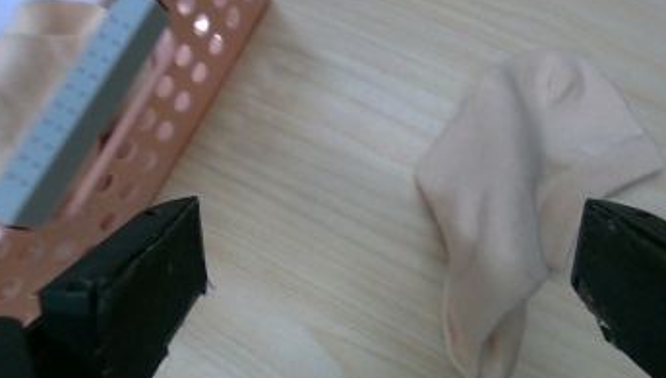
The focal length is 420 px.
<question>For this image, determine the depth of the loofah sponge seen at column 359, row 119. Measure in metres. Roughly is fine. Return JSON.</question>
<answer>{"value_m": null}</answer>
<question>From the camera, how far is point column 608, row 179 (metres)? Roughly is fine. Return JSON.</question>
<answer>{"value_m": 0.18}</answer>
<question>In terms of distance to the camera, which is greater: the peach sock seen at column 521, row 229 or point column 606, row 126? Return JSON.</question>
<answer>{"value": "point column 606, row 126"}</answer>
